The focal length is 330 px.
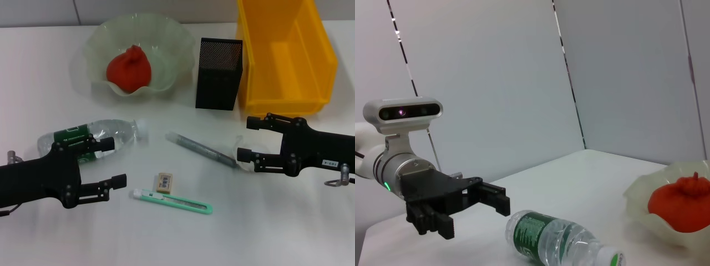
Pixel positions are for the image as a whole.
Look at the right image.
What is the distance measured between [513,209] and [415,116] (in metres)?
0.319

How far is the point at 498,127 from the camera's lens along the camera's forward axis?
890 mm

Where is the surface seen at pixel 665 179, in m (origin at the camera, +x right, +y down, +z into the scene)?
(0.191, 0.068, 0.501)

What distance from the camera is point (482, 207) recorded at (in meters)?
0.712

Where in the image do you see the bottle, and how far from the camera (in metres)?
(559, 241), 0.393 metres

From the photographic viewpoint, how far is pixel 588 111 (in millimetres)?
918

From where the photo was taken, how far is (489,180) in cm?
89.7

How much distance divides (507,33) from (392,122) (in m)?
0.545

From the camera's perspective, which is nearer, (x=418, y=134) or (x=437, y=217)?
(x=437, y=217)

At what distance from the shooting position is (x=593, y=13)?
30.49 inches

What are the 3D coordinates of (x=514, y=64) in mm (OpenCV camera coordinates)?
(-58, -181, 886)

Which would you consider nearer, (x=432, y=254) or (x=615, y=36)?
(x=432, y=254)

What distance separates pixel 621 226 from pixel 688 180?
0.130 meters

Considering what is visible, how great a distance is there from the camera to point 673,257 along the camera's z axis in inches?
15.62

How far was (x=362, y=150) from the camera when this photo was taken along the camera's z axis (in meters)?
0.482

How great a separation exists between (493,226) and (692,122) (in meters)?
0.405

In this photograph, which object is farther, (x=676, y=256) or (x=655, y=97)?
(x=655, y=97)

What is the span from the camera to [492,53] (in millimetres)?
862
